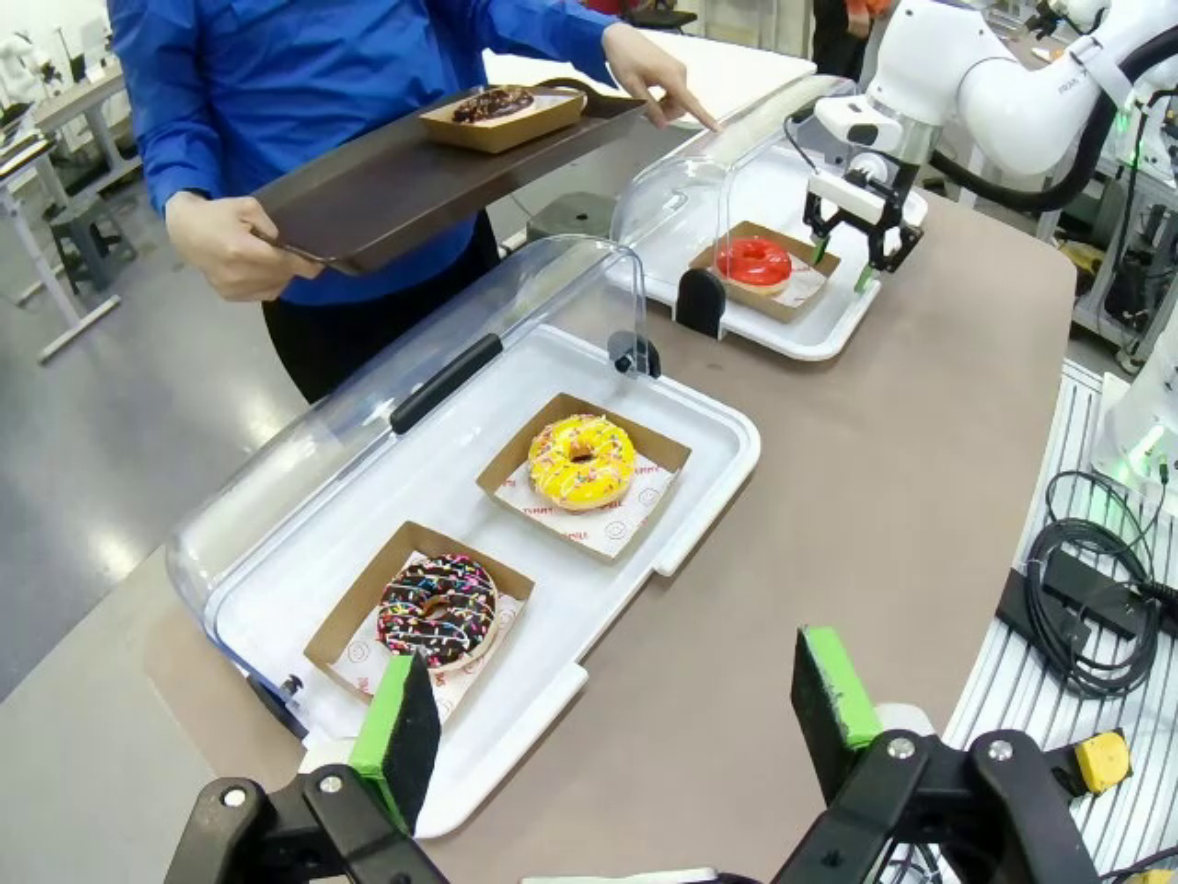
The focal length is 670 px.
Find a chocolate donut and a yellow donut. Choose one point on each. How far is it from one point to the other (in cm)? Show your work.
Chocolate donut: at (435, 616), depth ~ 47.3 cm
Yellow donut: at (582, 455), depth ~ 58.3 cm
Difference in the image plane ~ 15.9 cm
Depth difference = 58.3 - 47.3 = 11.0 cm
Total distance = sqrt(difference in the image plane**2 + depth difference**2) = sqrt(15.9**2 + 11.0**2) = 19.3 cm
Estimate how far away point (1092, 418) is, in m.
0.81
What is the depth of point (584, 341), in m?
0.67
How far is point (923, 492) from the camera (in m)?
0.57
